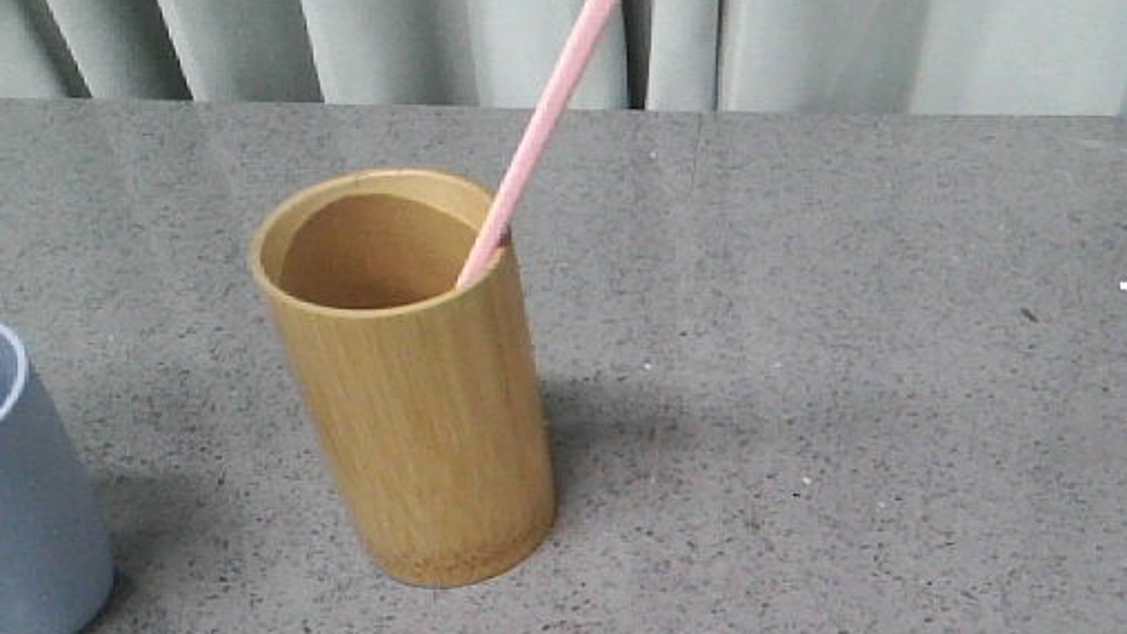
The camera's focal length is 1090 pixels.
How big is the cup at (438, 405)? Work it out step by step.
Actual span ≈ 14.7 cm
Edge pixels: (349, 177), (504, 570)
Apparent span = sqrt((504 - 349)^2 + (570 - 177)^2) = 422 px
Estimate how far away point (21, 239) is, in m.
0.573
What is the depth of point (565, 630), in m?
0.394
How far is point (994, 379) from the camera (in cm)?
48.7
